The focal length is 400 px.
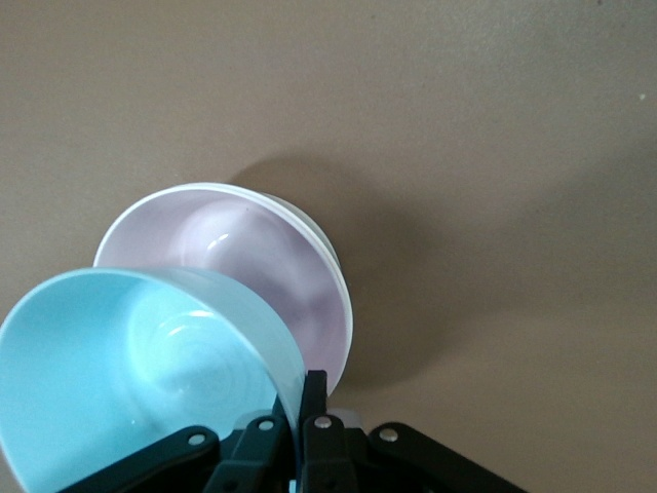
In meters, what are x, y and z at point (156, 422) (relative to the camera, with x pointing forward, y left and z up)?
(0.173, 0.077, -0.077)

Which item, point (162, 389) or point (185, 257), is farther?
point (185, 257)

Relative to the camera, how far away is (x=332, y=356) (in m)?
0.20

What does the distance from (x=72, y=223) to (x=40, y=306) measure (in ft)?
0.36

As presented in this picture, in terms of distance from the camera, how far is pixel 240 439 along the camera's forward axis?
111mm

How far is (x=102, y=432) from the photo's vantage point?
0.16 m

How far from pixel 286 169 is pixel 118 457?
0.475ft

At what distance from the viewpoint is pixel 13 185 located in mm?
227

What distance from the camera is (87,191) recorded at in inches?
8.70

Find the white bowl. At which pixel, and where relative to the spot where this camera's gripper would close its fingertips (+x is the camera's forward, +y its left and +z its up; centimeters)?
[327,249], offset (3.4, -0.9, 5.9)

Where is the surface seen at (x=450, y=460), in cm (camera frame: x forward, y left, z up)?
(9.8, -3.0, -5.3)

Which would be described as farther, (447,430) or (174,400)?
(447,430)

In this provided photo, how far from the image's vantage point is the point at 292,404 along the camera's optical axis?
0.426 ft

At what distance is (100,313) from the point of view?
157 millimetres

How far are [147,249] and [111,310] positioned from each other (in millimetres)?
42

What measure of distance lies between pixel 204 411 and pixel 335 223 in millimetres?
105

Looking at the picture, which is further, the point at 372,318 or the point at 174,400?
the point at 372,318

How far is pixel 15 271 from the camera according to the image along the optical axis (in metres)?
0.24
